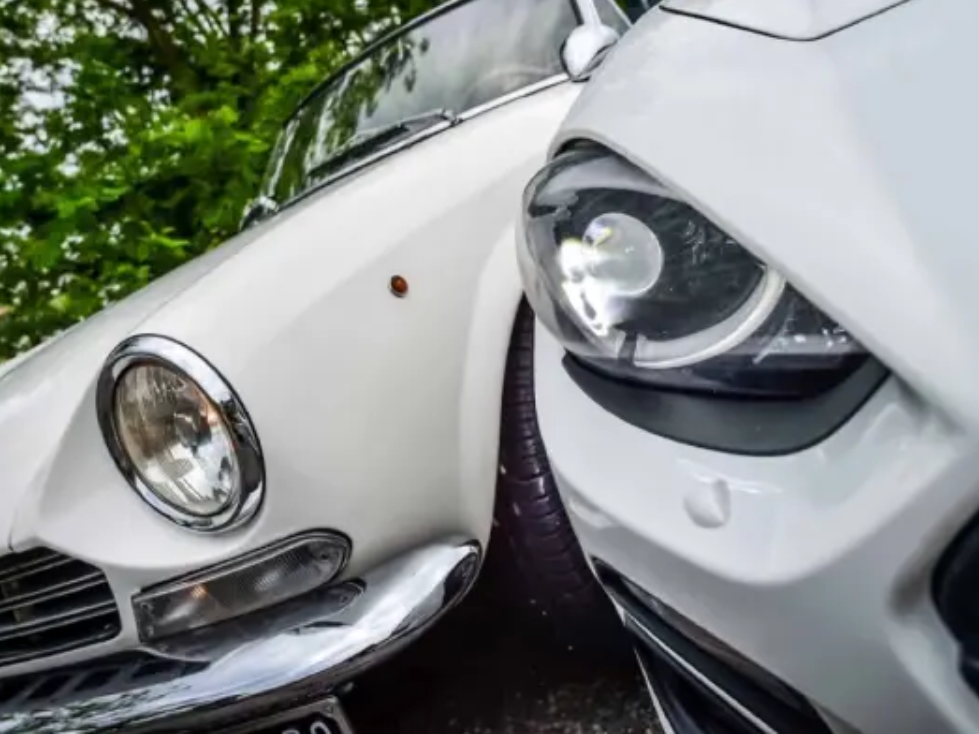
Of the black tire @ [541, 519] and the headlight lens @ [667, 289], the one nearer the lens is the headlight lens.
Between the headlight lens @ [667, 289] and the black tire @ [541, 519], the distance is 71 cm.
The scene depth at the spot at [862, 206] is 97 cm.
Seen from the camera, the spot at [955, 246] lies at a depth of 91 cm.
From where the picture was taken, the spot at [517, 21] is about 266 cm away.
The segment joining the spot at [802, 588] and the spot at [955, 246] has a length of 34 cm.
